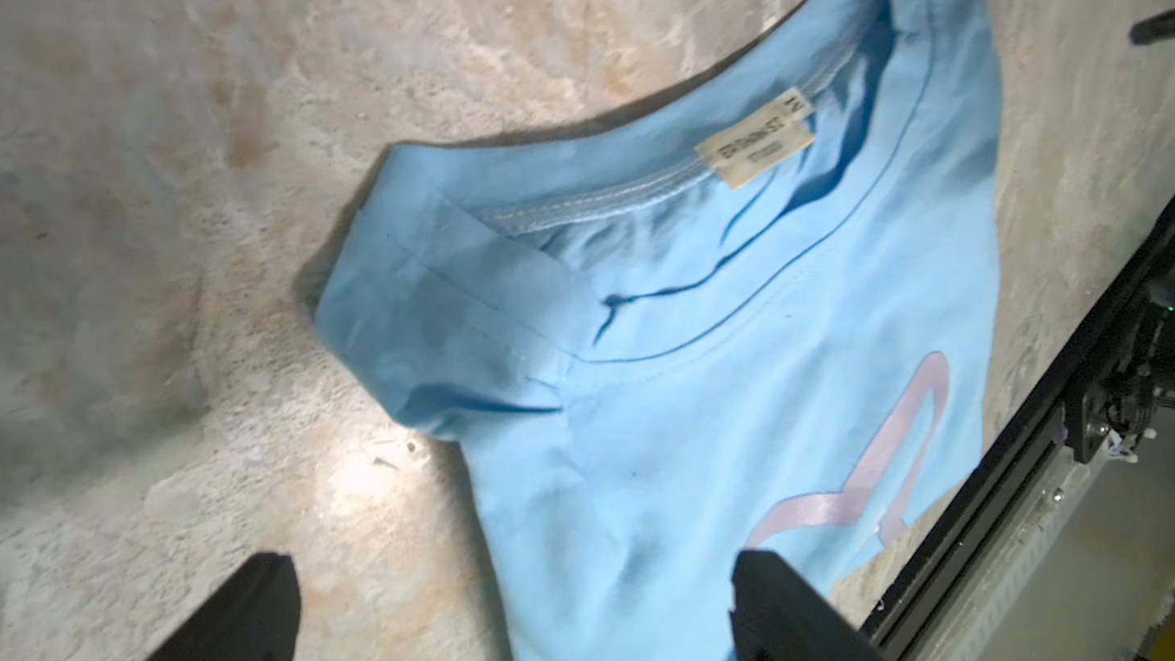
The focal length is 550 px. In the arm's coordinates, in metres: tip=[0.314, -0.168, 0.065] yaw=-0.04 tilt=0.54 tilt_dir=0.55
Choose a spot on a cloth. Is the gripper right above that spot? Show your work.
Cloth: pixel (693, 359)
Going straight down, the gripper lands at: (420, 429)
Offset right in the image ≈ 0.081 m
Offset up in the image ≈ 0.009 m
Image right, in the arm's axes = (cos(yaw), sin(yaw)) = (cos(-0.04), sin(-0.04)) = (0.999, -0.040)
Image up, in the arm's axes = (-sin(yaw), cos(yaw)) = (0.040, 0.999)
Move = offset right · image right + offset up · image up = 0.081 · (0.999, -0.040) + 0.009 · (0.040, 0.999) = (0.081, 0.006) m
New position = tip + move = (0.314, -0.168) + (0.081, 0.006) = (0.395, -0.162) m
Length of the move = √(0.081² + 0.006²) = 0.081 m
Lined up (within 0.02 m)? 0.081 ≥ 0.02, so no
